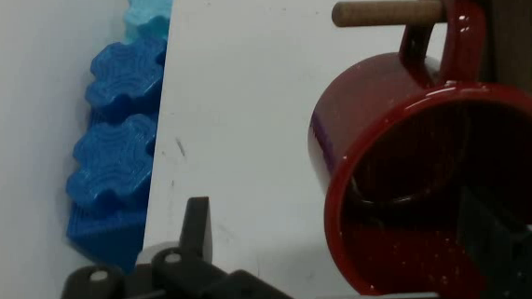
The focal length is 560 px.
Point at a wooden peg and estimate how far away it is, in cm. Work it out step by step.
Position in the image: (381, 11)
Opposite edges: (332, 14), (444, 11)
Span in the image = sqrt((444 - 332)^2 + (14 - 11)^2) = 112 px
True span: about 4.5 cm
Depth = focal length * true span / span in the image = 560 * 4.5 / 112 = 22.5 cm
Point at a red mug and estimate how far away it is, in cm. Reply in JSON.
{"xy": [409, 180], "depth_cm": 29.4}
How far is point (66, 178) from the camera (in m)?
0.72
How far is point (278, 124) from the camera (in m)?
0.59
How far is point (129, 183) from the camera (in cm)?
64.3
